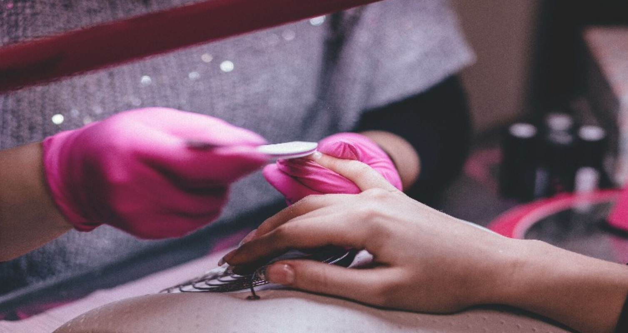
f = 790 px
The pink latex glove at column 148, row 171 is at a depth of 53.0 cm.
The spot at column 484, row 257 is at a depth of 63.9 cm.
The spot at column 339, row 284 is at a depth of 61.7 cm.
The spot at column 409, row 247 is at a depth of 61.5 cm.
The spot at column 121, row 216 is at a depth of 54.1 cm.
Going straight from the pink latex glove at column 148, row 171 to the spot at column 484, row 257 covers 28.1 cm.
